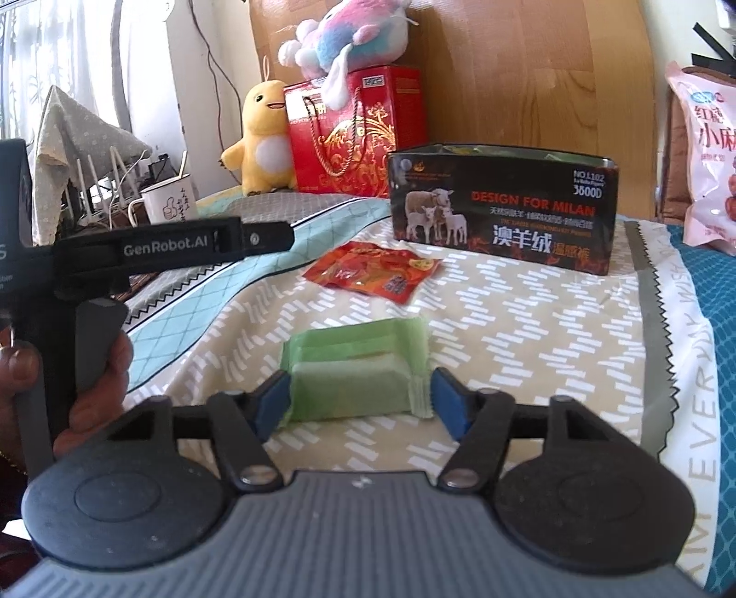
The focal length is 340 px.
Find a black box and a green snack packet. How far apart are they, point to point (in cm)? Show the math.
Black box: at (543, 206), depth ≈ 22.7 cm
Green snack packet: at (371, 368), depth ≈ 12.8 cm
Gap across the image ≈ 16.4 cm
Depth gap = 22.7 − 12.8 = 9.9 cm
Straight-line distance = √(gap across the image² + depth gap²) = √(16.4² + 9.9²) = 19.2 cm
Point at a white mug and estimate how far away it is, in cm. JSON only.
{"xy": [169, 200], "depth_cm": 45.6}
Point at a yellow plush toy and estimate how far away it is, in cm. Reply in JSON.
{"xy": [264, 160], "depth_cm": 56.5}
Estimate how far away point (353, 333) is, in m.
0.145
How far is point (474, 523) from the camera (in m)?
0.044
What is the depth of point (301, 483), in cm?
5.5
